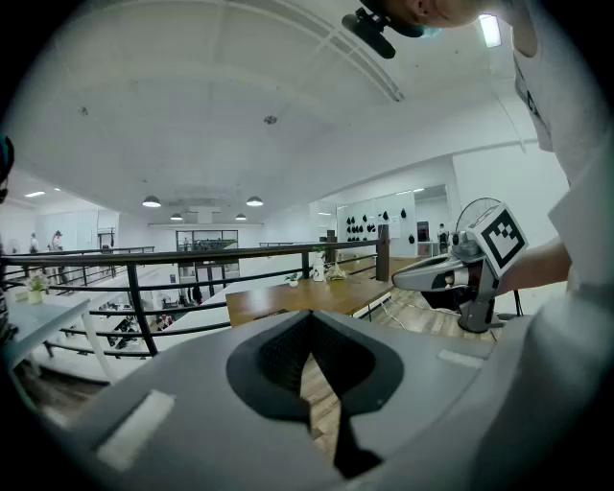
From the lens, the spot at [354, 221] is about 5.25 m away.
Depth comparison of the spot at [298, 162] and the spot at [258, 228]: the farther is the spot at [258, 228].
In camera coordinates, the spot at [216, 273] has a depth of 6.63 m.
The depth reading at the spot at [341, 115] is 2.36 m.
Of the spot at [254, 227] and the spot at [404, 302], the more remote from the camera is the spot at [254, 227].
